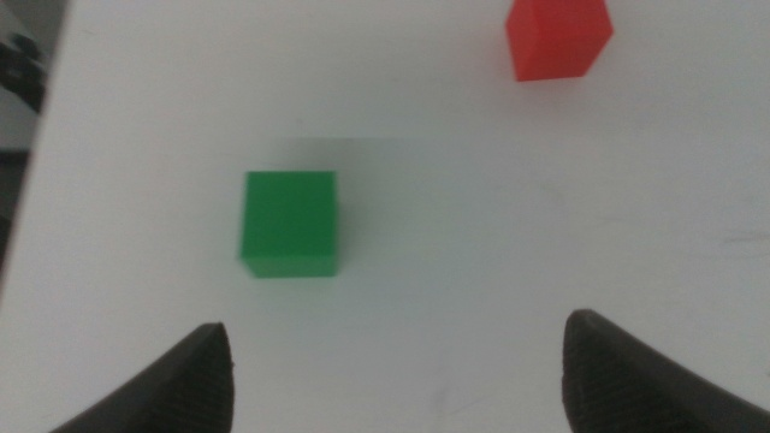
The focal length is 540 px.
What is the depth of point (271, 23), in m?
0.396
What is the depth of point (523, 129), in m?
0.378
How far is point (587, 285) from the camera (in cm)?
34.4
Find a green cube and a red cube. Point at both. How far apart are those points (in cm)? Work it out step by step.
Green cube: pixel (290, 215), depth ~ 29.3 cm
Red cube: pixel (560, 29), depth ~ 34.5 cm
Offset in the image plane ~ 19.9 cm
Depth offset = 34.5 - 29.3 = 5.2 cm
Distance = sqrt(offset in the image plane**2 + depth offset**2) = sqrt(19.9**2 + 5.2**2) = 20.6 cm
